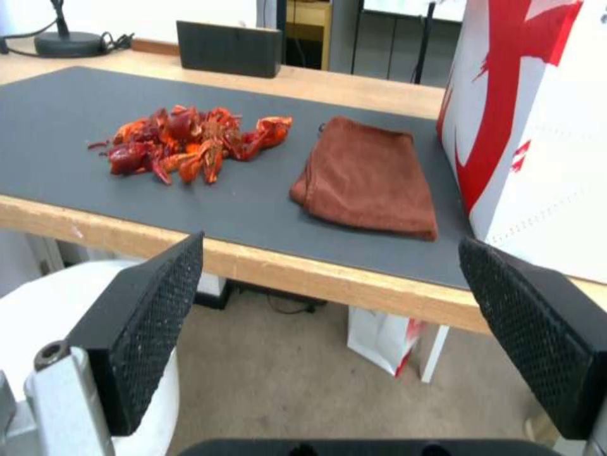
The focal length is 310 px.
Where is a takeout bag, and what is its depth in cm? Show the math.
Location: (384, 337)
Opposite edges: (348, 333), (411, 349)
Span in the image = √((411 - 348)² + (349 - 333)²) = 65 px
True span ≈ 22.2 cm
Distance = focal length · true span / span in the image = 310 · 22.2 / 65 = 105.9 cm
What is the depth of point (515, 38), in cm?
25.5
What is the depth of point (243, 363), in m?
1.083
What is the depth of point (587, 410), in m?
0.071
